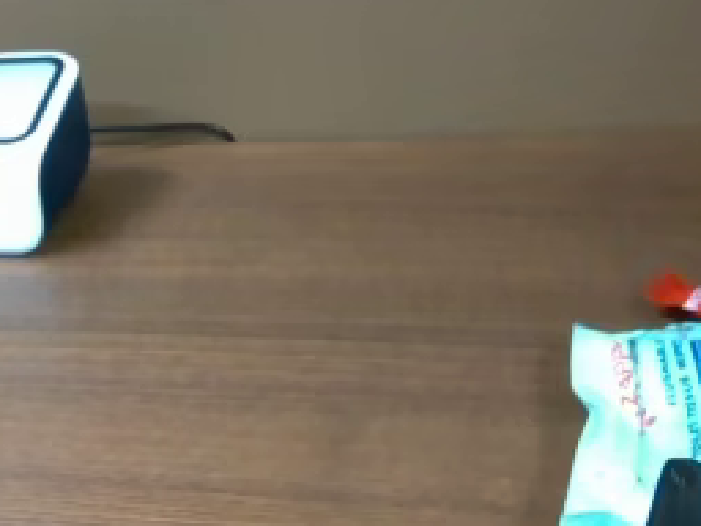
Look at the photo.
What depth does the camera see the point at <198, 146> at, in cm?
63.0 centimeters

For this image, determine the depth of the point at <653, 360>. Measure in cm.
37.7 centimeters

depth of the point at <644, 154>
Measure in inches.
23.2 inches

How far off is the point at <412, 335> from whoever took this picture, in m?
0.433 meters

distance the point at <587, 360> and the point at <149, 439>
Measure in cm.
18.5 centimeters

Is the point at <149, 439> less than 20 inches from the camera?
Yes

